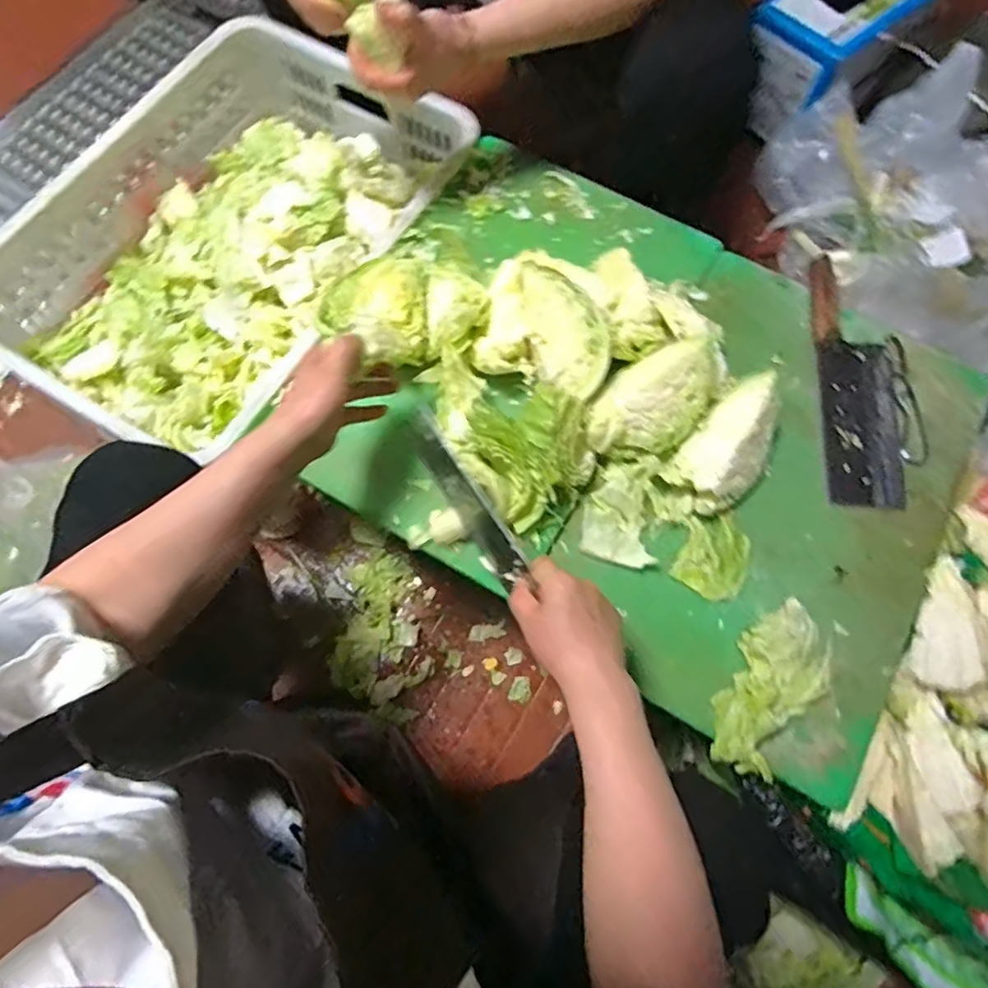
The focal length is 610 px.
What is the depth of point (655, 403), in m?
0.609
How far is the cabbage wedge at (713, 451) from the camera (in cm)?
65.5
